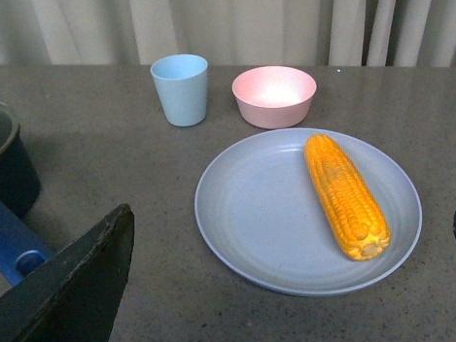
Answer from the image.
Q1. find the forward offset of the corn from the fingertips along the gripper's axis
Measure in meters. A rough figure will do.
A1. The fingertips would draw even with the corn after a forward move of 0.18 m.

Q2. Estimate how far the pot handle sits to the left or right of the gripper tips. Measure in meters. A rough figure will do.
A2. To be in line with the pot handle, the fingertips should slide 0.19 m to the left.

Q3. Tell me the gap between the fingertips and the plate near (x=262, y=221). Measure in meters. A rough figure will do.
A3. From the end effector fingertips to the plate it is 0.31 m.

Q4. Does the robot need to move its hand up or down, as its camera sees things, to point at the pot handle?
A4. To face the pot handle head-on, the arm should shift in its camera frame down.

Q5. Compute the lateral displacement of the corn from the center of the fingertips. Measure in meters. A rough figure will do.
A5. The TCP must translate sideways to align with the corn, by 0.08 m to the right.

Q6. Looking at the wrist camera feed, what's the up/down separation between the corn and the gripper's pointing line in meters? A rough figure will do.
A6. The vertical component of the corn's offset from the gripper axis, in the wrist image, is 0.17 m down.

